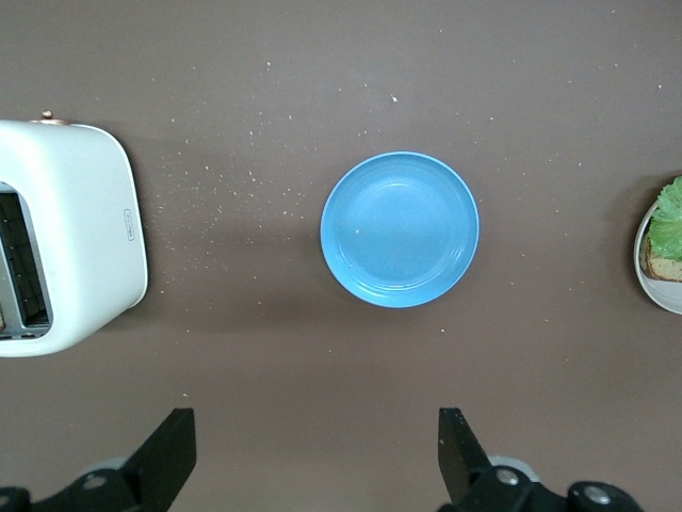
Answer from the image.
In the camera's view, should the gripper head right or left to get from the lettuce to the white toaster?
Left
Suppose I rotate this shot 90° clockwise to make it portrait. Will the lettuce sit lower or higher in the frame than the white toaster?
Lower
